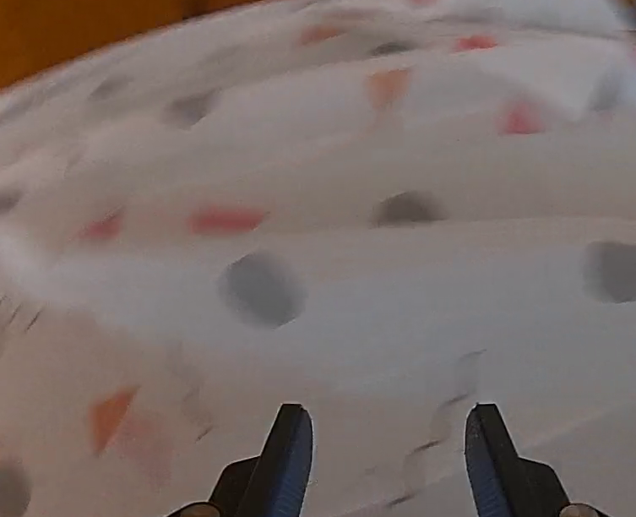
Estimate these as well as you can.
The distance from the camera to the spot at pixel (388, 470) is 178 millimetres.
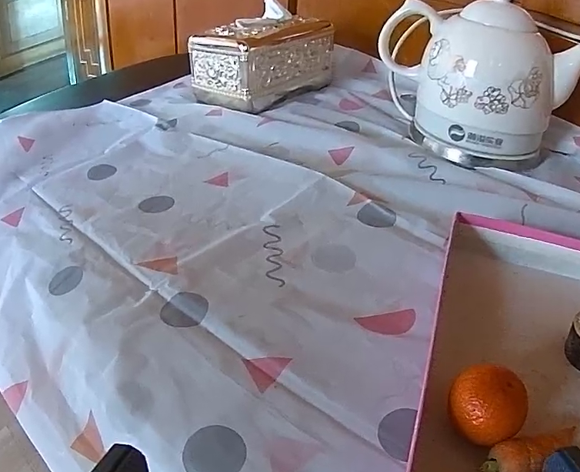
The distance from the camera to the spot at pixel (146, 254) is 333 millimetres.
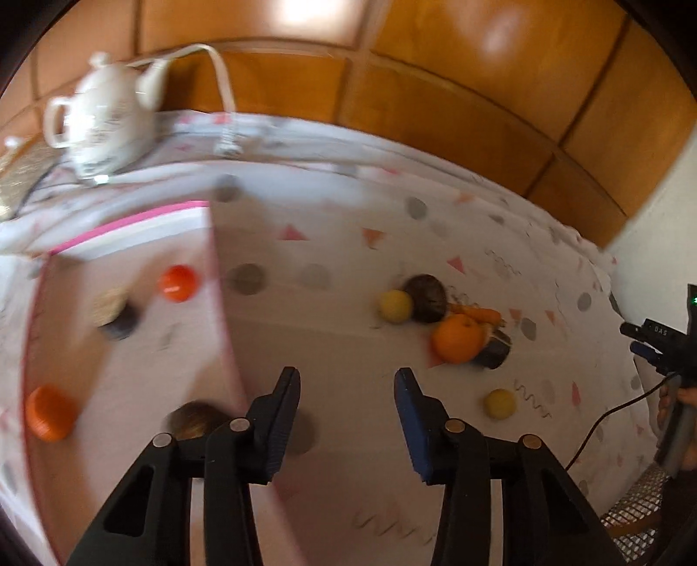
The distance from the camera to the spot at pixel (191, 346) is 161 millimetres.
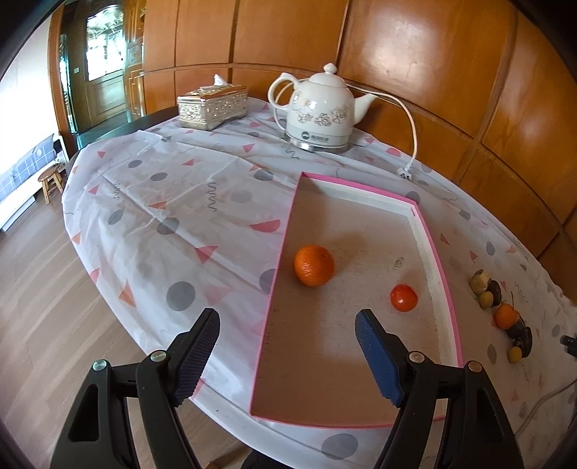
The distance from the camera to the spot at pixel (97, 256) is 219 millimetres.
